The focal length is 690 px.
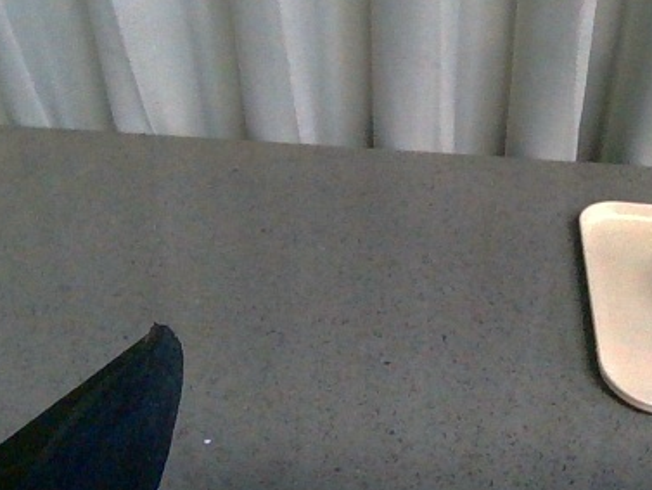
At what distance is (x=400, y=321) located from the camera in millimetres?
464

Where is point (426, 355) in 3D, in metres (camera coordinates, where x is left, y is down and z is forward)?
(-0.063, 0.069, 0.433)

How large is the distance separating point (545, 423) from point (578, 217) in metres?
0.237

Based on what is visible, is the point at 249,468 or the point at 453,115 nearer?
the point at 249,468

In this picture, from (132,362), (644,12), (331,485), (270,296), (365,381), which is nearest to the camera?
(132,362)

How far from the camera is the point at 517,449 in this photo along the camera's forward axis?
1.213ft

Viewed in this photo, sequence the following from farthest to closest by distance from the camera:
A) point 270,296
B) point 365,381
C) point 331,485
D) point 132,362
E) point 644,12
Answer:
point 644,12 > point 270,296 > point 365,381 > point 331,485 > point 132,362

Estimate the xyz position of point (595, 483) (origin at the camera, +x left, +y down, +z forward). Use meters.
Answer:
(-0.139, 0.123, 0.349)

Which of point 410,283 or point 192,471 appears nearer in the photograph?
point 192,471

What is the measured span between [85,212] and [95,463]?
0.557m

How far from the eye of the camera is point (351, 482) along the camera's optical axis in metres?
0.361

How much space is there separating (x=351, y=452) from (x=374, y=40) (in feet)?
1.288

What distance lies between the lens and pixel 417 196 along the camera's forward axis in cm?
60.7

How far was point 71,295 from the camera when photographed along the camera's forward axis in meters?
0.506

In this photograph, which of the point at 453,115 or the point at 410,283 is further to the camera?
the point at 453,115

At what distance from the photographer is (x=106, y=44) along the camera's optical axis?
0.660 m

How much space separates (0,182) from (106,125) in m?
0.130

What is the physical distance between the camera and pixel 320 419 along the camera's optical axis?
15.57 inches

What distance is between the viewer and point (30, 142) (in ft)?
2.402

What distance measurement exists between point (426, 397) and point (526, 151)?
332mm

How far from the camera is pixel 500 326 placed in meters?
0.454

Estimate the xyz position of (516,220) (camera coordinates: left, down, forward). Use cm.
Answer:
(-15.9, -2.0, 56.4)

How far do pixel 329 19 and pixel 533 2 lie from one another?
188mm
